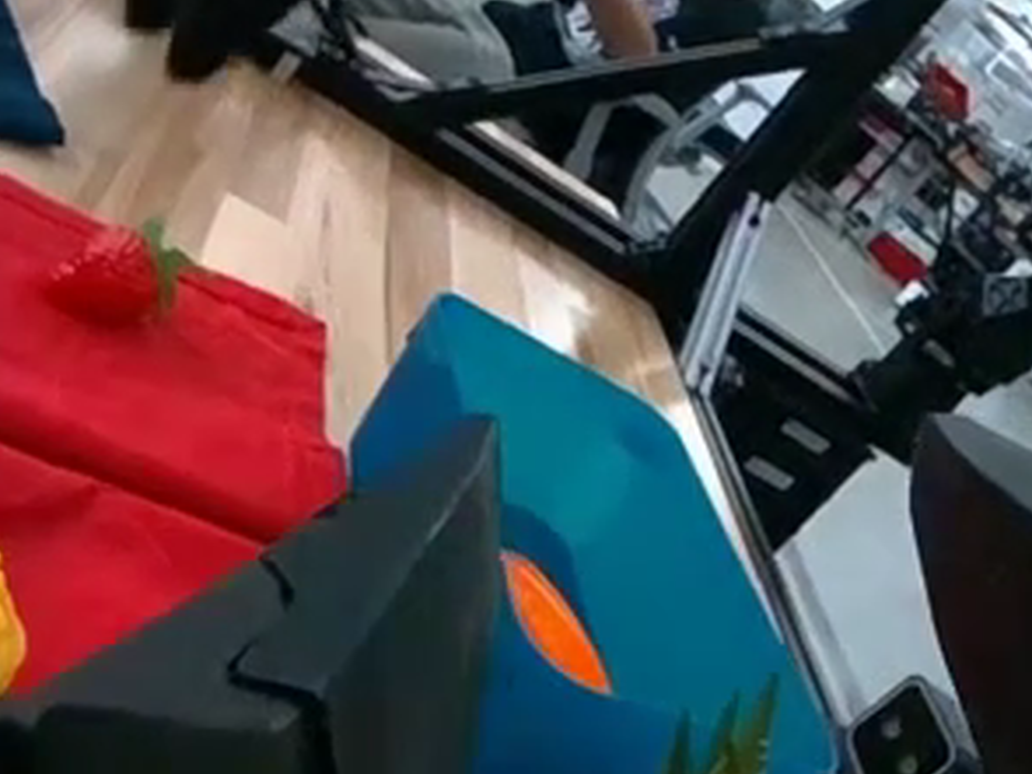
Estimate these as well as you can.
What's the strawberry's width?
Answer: 3.7 centimeters.
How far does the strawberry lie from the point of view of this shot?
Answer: 39.0 centimeters.
